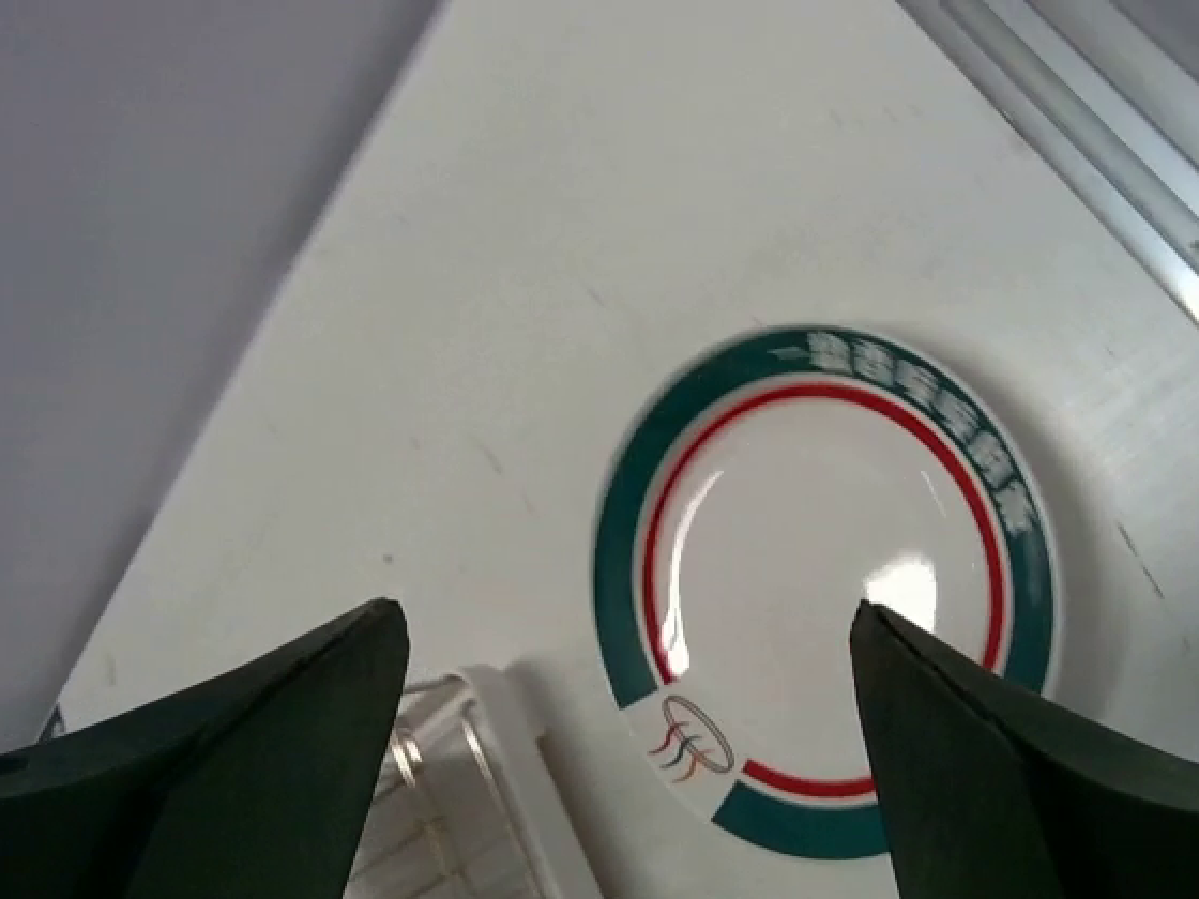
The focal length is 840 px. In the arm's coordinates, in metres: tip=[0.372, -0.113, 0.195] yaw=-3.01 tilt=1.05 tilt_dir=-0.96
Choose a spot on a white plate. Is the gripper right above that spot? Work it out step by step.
White plate: at (814, 471)
Where the gripper would land: (972, 572)
Offset right in the picture ≈ -0.062 m
Offset up in the picture ≈ 0.036 m
Picture right, in the arm's axes = (cos(yaw), sin(yaw)) = (cos(-3.01), sin(-3.01)) = (-0.991, -0.131)
Picture up, in the arm's axes = (-sin(yaw), cos(yaw)) = (0.131, -0.991)
Move = offset right · picture right + offset up · picture up = -0.062 · (-0.991, -0.131) + 0.036 · (0.131, -0.991) = (0.066, -0.028) m
Target = tip + move = (0.372, -0.113) + (0.066, -0.028) = (0.438, -0.141) m
Length of the move = √(0.066² + (-0.028)²) = 0.072 m
Lined up (within 0.02 m)? 0.072 ≥ 0.02, so no
